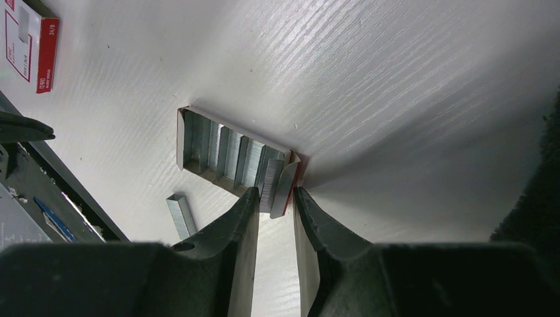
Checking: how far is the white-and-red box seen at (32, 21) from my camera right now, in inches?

7.2 inches.

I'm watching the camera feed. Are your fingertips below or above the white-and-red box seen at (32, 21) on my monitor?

The fingertips appear below the white-and-red box seen at (32, 21) in the image.

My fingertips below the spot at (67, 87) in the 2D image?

Yes.

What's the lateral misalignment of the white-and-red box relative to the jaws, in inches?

It comes to 6.2 inches to the left.

